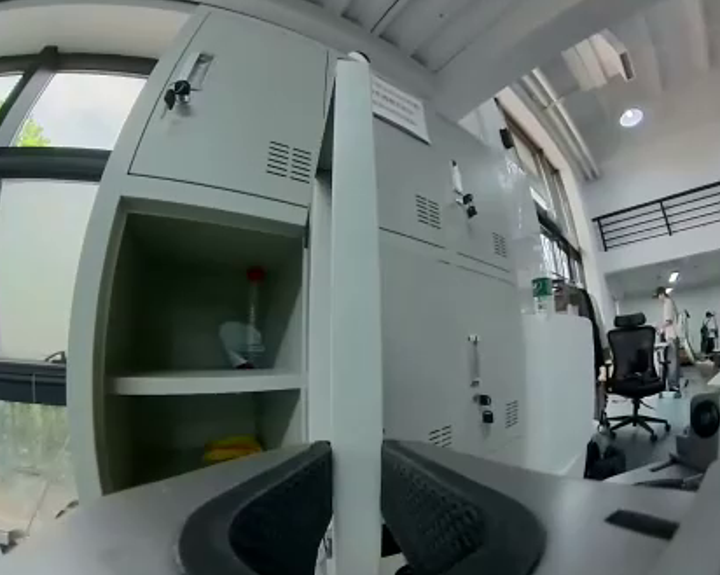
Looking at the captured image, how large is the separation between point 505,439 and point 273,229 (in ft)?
2.267

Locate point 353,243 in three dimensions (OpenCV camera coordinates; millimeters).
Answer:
(-3, -19, 112)

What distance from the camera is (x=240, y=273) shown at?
609mm

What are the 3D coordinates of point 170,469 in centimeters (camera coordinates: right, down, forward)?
(-37.1, 35.0, 37.3)

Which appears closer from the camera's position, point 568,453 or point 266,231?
point 266,231

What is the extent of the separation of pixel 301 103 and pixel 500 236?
0.601 m

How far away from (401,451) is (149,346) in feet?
1.982

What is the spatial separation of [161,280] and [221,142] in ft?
1.181

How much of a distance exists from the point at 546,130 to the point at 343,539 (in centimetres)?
613.6

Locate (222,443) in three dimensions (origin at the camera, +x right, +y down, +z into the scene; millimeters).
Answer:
(-310, 348, 491)

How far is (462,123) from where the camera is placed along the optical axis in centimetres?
182.3

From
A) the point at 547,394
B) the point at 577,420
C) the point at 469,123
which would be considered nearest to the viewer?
the point at 547,394

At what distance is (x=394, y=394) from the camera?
38.1cm

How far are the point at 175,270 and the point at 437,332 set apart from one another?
572 millimetres

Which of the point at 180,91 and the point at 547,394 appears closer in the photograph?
the point at 180,91

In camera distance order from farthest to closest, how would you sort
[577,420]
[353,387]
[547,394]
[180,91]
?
[577,420] > [547,394] > [180,91] > [353,387]

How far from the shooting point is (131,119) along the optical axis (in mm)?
253

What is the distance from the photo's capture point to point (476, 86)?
137.6 cm

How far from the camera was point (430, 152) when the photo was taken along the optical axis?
1.942ft

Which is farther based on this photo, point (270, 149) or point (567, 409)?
point (567, 409)

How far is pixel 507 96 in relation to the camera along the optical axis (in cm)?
353.0

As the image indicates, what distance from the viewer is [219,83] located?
1.090 ft

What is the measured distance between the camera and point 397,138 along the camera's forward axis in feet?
1.743
